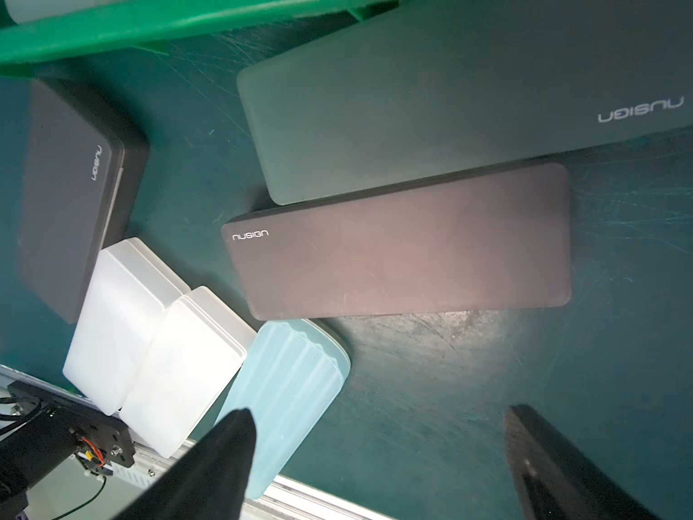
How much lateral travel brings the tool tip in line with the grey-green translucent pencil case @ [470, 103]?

right: 42 mm

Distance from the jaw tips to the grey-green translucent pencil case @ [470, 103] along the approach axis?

around 88 mm

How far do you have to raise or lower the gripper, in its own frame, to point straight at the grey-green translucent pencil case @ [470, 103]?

up: 85 mm

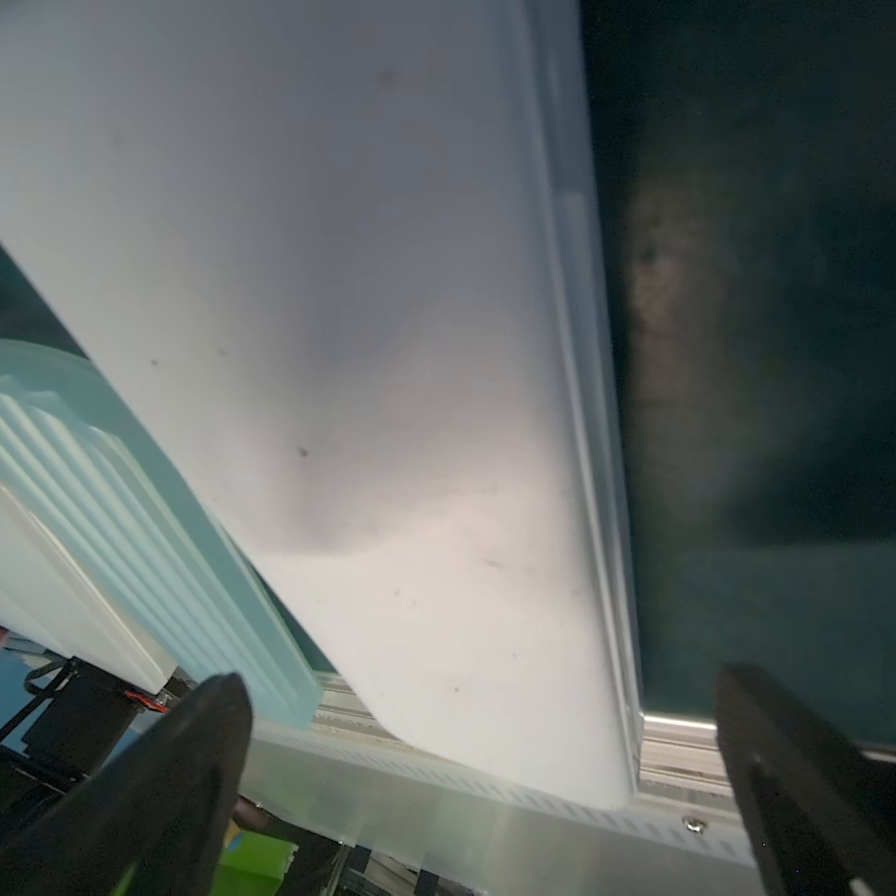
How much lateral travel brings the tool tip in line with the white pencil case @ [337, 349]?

left: 20 mm

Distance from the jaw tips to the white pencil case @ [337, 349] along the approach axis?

around 6 mm

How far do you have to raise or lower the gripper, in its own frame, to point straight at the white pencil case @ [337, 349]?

up: 65 mm

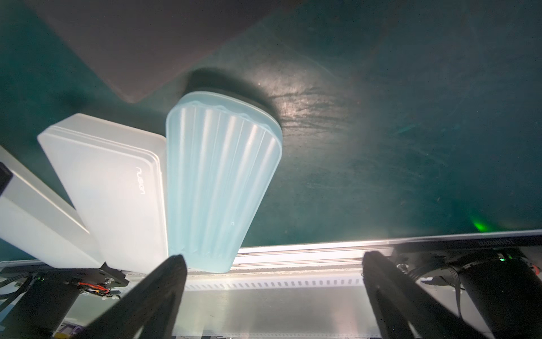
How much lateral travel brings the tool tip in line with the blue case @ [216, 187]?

left: 42 mm

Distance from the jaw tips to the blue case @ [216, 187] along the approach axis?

around 60 mm

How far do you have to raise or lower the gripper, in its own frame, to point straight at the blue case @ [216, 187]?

up: 6 mm

